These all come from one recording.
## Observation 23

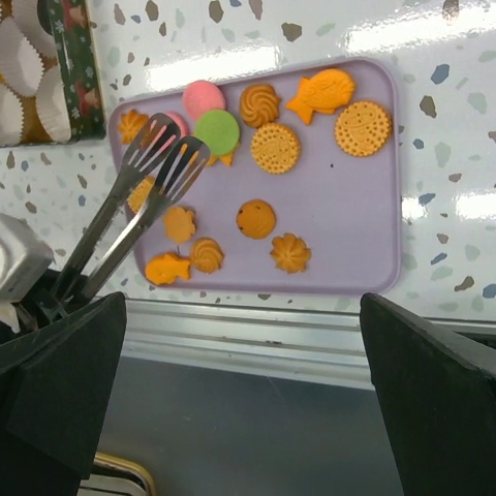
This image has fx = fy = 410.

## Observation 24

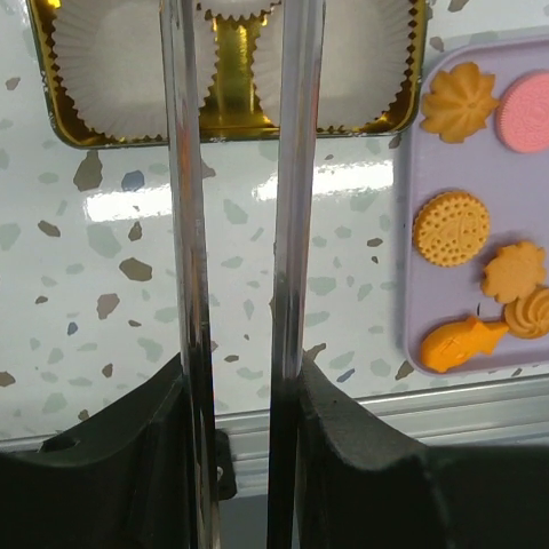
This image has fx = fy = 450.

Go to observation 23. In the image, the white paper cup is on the left.
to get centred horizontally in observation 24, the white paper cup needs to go right.
